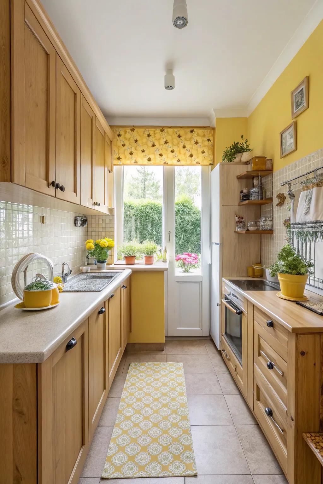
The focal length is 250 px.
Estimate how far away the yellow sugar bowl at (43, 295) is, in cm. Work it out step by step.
Opposite edges: (23, 294), (59, 294)
True size ≈ 19.0 cm
Apparent size = 59 - 23 = 36 px
Depth = focal length · true size / apparent size = 250 · 19.0 / 36 = 131.9 cm
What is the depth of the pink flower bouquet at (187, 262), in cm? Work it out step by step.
Opposite edges: (175, 261), (199, 261)
True size ≈ 31.2 cm
Apparent size = 199 - 175 = 24 px
Depth = focal length · true size / apparent size = 250 · 31.2 / 24 = 325.0 cm
